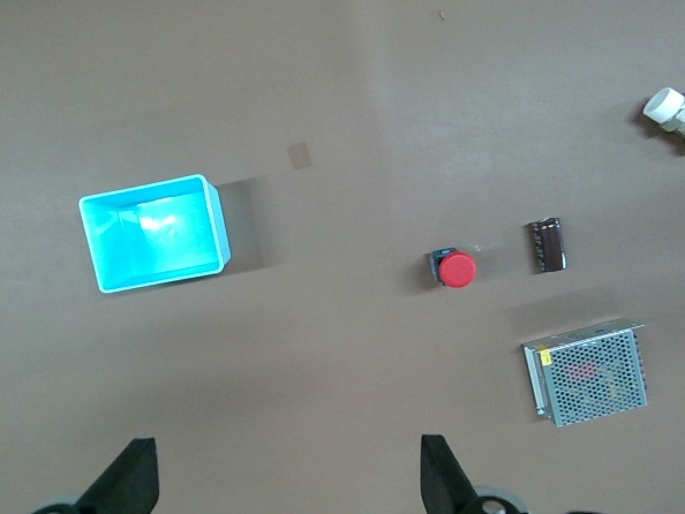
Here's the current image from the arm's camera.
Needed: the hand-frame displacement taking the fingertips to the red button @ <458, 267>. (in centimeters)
16 cm to the right, 5 cm up and 32 cm forward.
